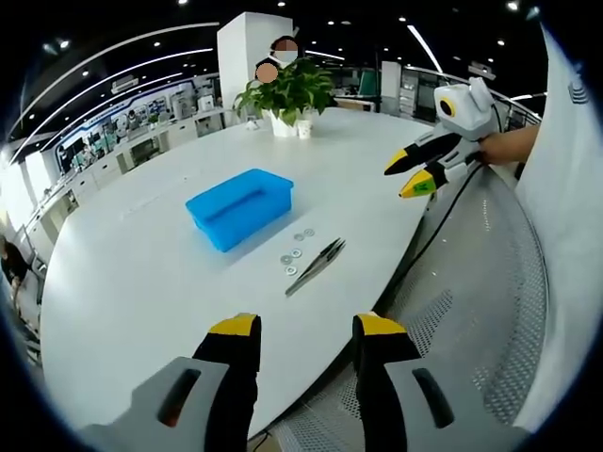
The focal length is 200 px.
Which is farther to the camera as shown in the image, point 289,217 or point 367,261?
point 289,217

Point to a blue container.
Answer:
(240, 206)

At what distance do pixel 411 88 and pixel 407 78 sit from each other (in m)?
0.30

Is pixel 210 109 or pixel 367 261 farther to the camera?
pixel 210 109

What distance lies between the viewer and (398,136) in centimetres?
83.7

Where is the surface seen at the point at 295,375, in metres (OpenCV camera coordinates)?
(-0.009, 0.147, 0.155)

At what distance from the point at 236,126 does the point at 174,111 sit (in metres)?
2.58

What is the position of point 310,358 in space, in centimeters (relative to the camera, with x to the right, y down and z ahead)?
(0.6, 13.4, 16.9)

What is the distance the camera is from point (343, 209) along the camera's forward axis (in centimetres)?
36.2

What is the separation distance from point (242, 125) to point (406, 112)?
528.1 centimetres

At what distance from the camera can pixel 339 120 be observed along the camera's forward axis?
43.79 inches

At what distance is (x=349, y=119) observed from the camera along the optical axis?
3.747 feet

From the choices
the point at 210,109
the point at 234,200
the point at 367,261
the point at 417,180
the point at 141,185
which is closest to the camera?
the point at 417,180

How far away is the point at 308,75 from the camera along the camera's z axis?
0.59 meters

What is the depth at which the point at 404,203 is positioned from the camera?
373 mm

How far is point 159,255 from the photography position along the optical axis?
0.917 feet

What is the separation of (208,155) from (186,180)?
0.21 m

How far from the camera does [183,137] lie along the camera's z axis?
2.16 metres
